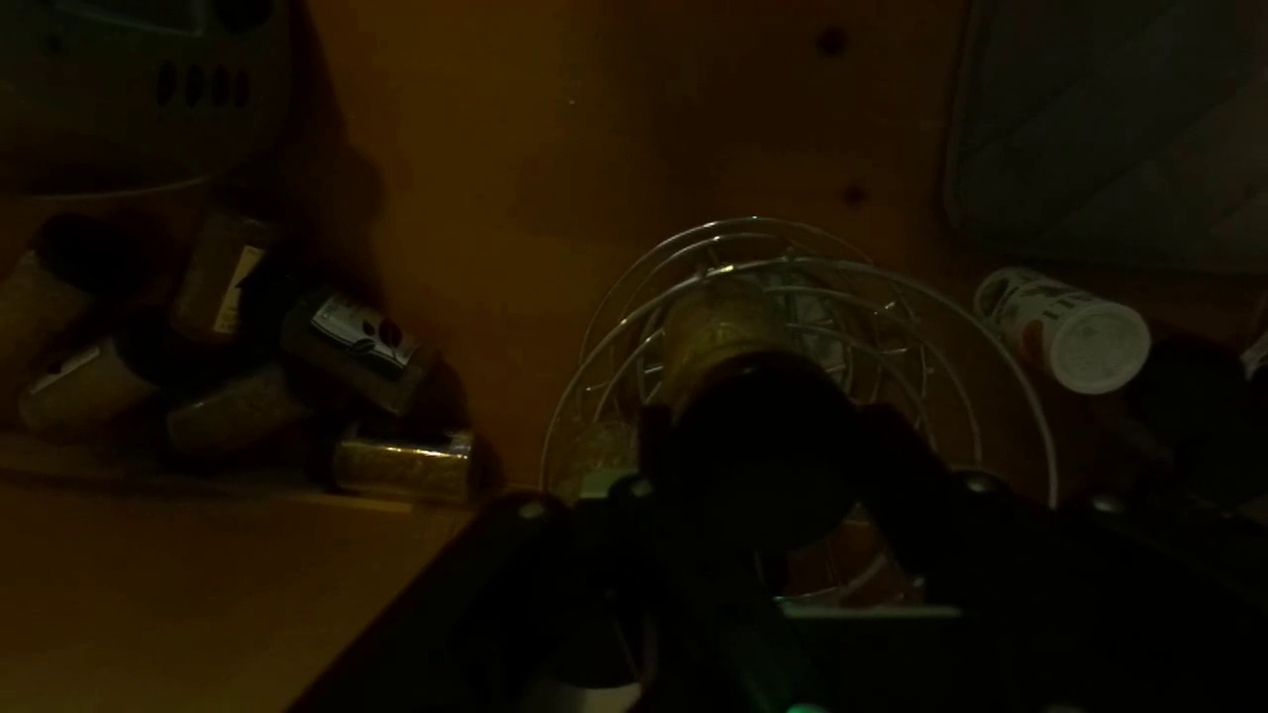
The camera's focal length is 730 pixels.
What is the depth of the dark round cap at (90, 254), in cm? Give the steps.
True span ≈ 3.9 cm
Endpoints: (72, 284), (109, 225)
Apparent span = √((109 - 72)² + (284 - 225)²) = 70 px
Depth = focal length · true span / apparent span = 730 · 3.9 / 70 = 40.7 cm
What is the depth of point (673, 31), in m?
0.361
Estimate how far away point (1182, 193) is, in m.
0.366
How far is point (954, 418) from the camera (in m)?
0.416
